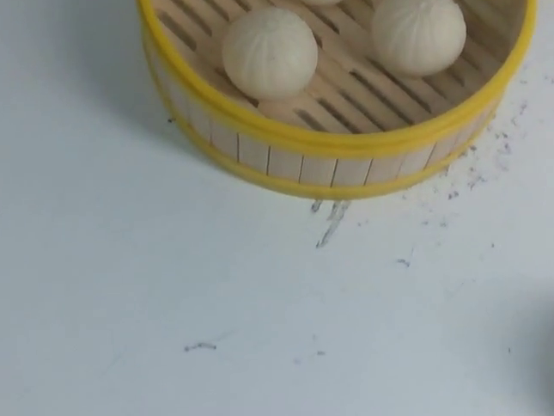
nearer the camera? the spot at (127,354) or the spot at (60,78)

The spot at (127,354).

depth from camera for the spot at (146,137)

45.8cm.

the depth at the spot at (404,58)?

42.6cm.

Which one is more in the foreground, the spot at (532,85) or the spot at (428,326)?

The spot at (428,326).

